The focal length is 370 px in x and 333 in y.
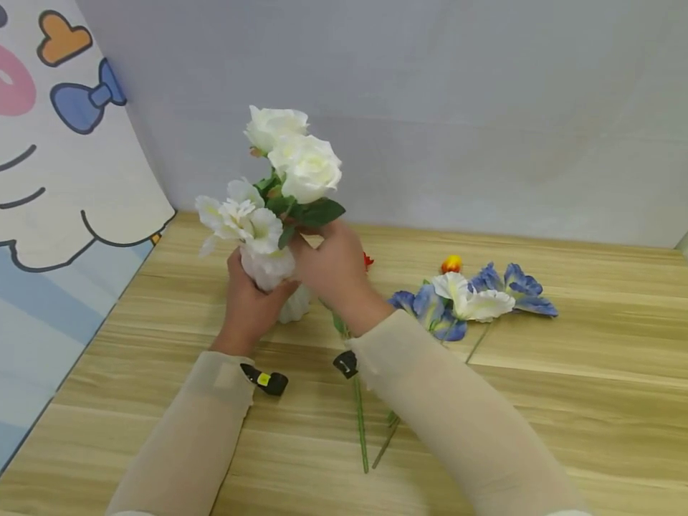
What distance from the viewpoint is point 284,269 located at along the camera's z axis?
18.06 inches

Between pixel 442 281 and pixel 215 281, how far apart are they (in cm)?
39.2

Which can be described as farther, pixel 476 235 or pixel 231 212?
pixel 476 235

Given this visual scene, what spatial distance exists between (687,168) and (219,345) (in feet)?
2.543

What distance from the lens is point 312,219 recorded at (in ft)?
1.214

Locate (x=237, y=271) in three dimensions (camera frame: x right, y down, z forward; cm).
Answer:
(-14.4, 2.0, 50.0)

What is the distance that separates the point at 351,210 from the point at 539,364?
43.8 centimetres

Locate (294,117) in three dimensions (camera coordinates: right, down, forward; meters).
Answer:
(-0.054, -0.171, 0.403)

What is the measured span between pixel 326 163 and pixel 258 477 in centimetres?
43.4

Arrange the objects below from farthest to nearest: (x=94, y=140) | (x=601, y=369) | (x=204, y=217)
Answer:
(x=94, y=140)
(x=601, y=369)
(x=204, y=217)

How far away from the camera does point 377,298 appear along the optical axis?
0.377 meters

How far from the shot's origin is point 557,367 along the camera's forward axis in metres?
0.531

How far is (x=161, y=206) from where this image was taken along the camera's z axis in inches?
29.52

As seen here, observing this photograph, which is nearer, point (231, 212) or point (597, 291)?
point (231, 212)

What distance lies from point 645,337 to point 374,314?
0.487 m

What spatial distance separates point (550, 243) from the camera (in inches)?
27.36

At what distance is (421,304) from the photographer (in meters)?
0.556

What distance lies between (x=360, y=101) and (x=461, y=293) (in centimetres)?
39.5

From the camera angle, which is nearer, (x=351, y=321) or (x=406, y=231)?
(x=351, y=321)

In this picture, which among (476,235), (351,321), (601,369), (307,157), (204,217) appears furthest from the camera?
(476,235)

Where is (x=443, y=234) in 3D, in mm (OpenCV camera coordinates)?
(194, -50, 708)

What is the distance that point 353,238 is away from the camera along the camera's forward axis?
38.5 centimetres

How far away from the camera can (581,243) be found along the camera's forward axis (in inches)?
26.98
